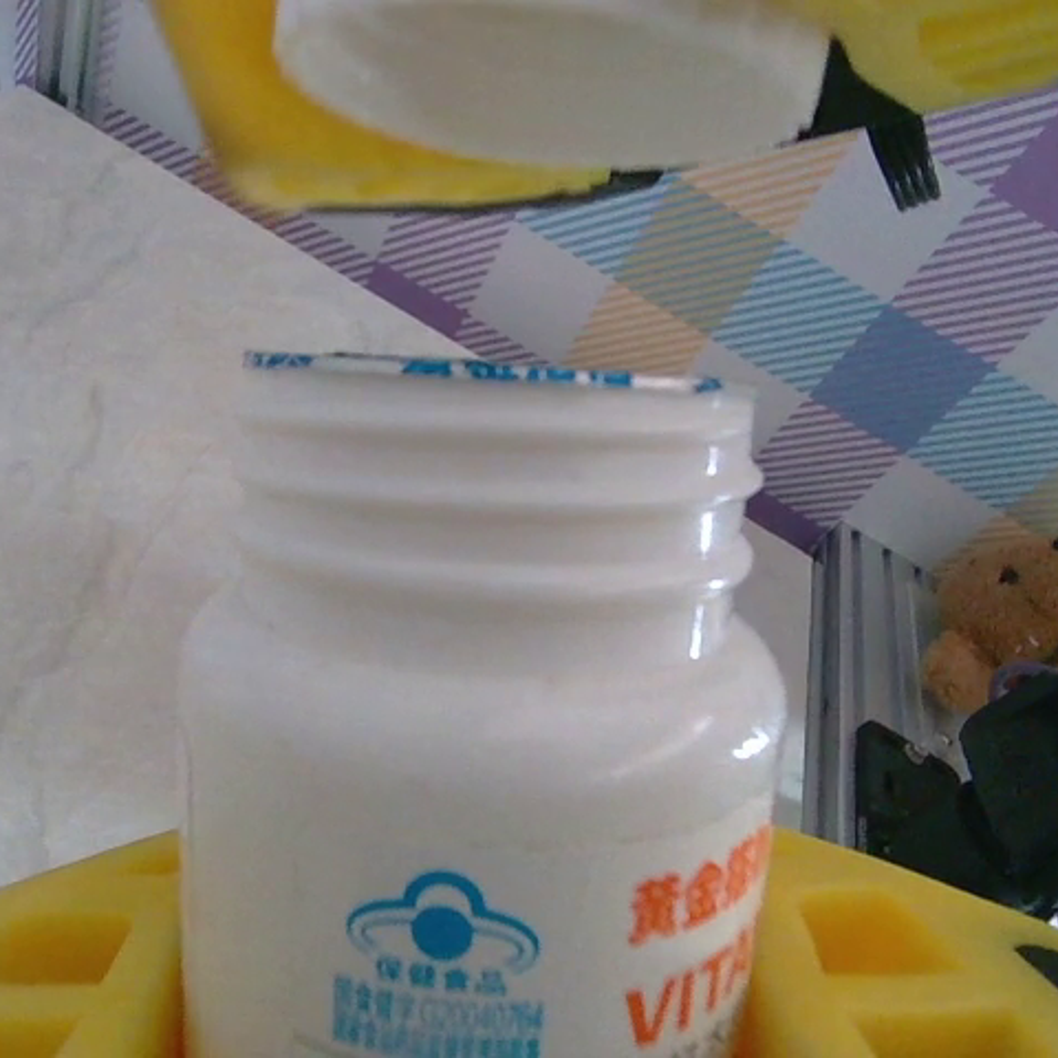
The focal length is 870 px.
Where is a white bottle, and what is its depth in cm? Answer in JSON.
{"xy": [483, 706], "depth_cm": 5.2}
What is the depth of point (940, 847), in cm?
43.4
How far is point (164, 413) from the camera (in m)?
0.487
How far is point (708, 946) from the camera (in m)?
0.056
